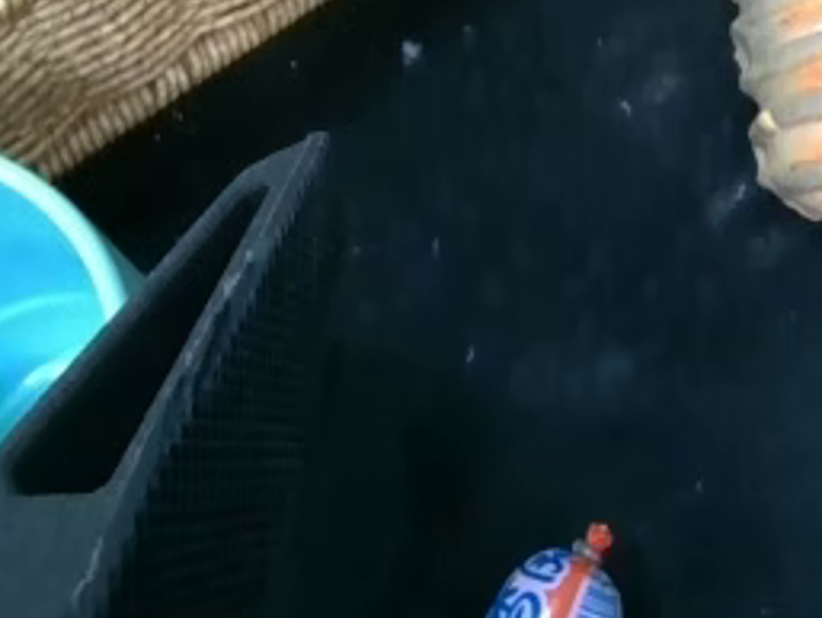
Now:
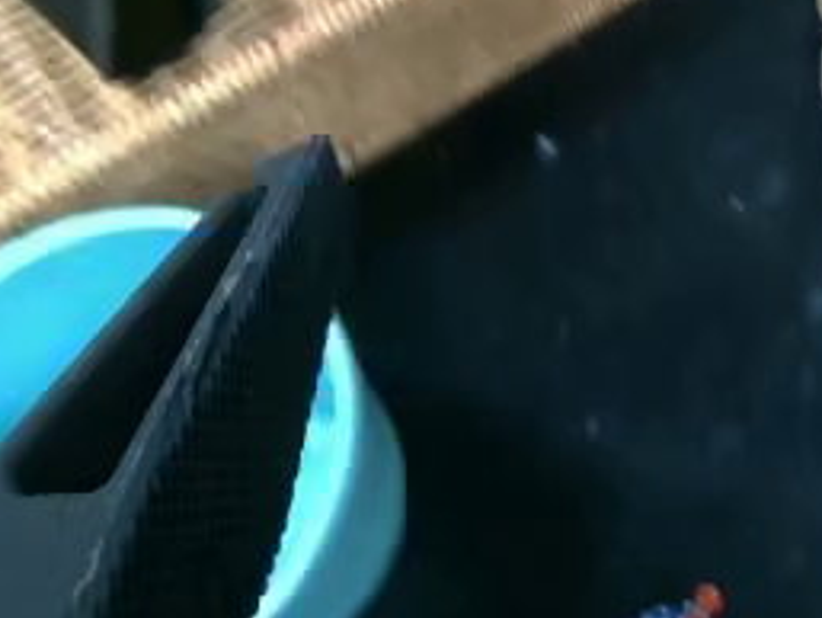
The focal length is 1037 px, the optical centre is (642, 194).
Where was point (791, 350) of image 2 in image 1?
[687, 261]
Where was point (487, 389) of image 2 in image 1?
[351, 321]
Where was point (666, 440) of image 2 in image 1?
[552, 366]
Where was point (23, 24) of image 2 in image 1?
out of view
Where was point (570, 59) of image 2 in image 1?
out of view
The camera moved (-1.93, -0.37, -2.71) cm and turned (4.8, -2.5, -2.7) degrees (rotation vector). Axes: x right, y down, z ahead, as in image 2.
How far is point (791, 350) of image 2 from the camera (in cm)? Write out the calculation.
In image 1: (687, 261)
Lens distortion: small
With the camera's turn undone = (687, 261) rotated by (-4.8, 2.5, 2.7) degrees = (728, 352)
Disparity in x = 728 - 791 = -63 px
Pixels from centre = 728 - 642 = 86 px
Depth = (focal length * move right - pixels from centre * move ahead) / disparity = (1037 * (-1.93) - 86 * (-2.71)) / (-63) = (-2001.41 - (-233.06)) / (-63) = -1768.35 / (-63) = 28.1 cm
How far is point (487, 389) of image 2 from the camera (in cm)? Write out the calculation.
In image 1: (351, 321)
Lens distortion: small
With the camera's turn undone = (351, 321) rotated by (-4.8, 2.5, 2.7) degrees = (388, 395)
Disparity in x = 388 - 487 = -99 px
Pixels from centre = 388 - 642 = -254 px
Depth = (focal length * move right - pixels from centre * move ahead) / disparity = (1037 * (-1.93) - (-254) * (-2.71)) / (-99) = (-2001.41 - 688.34) / (-99) = -2689.75 / (-99) = 27.2 cm
